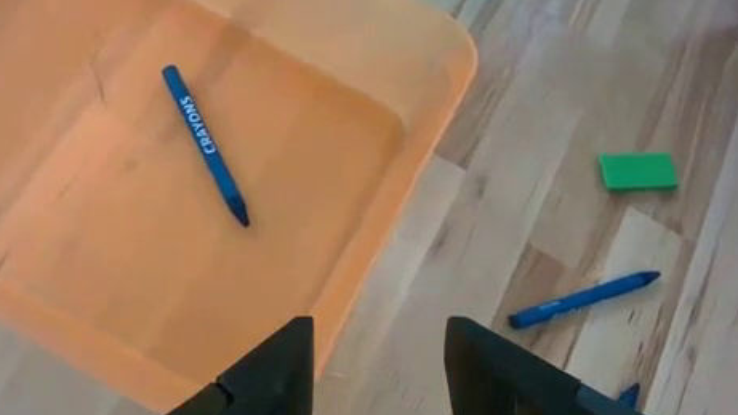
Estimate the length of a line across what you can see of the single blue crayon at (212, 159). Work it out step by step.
Actual size ≈ 9.0 cm
Endpoints: (166, 66), (247, 227)
Apparent size = √((247 - 166)² + (227 - 66)²) = 180 px
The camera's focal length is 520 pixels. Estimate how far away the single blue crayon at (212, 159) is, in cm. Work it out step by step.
Depth = focal length · actual size / apparent size = 520 · 9.0 / 180 = 26.0 cm
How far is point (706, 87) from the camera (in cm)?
31.1
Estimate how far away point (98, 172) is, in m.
0.24
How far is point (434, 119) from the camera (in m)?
0.25
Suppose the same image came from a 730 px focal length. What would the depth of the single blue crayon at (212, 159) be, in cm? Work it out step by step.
Depth = focal length · actual size / apparent size = 730 · 9.0 / 180 = 36.5 cm
